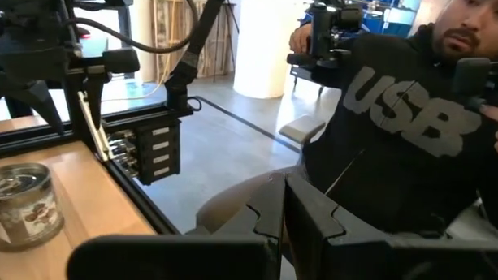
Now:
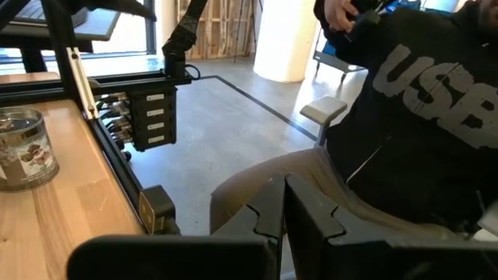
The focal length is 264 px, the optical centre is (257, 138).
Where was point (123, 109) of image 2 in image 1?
[128, 144]
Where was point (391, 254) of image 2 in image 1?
on the gripper
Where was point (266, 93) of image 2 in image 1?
[249, 111]
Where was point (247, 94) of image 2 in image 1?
[230, 113]
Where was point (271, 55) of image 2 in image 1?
[251, 73]
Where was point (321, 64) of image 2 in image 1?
[298, 79]
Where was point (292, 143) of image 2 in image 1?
[279, 158]
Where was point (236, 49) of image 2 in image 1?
[215, 69]
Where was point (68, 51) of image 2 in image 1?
[80, 95]
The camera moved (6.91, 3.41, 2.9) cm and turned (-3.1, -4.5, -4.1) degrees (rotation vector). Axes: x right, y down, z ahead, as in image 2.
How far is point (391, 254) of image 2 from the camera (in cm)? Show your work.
Match in image 1: it moves with the camera, so can't triangulate
Depth by eye ≈ 3.5 cm
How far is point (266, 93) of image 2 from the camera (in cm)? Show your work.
Match in image 1: (249, 111)
Lens distortion: small
With the camera's turn undone = (249, 111) rotated by (3.1, 4.5, 4.1) degrees = (272, 97)
Disparity in x = 272 − 266 = 6 px, too small to triangulate
Depth by eye ≈ 297.5 cm
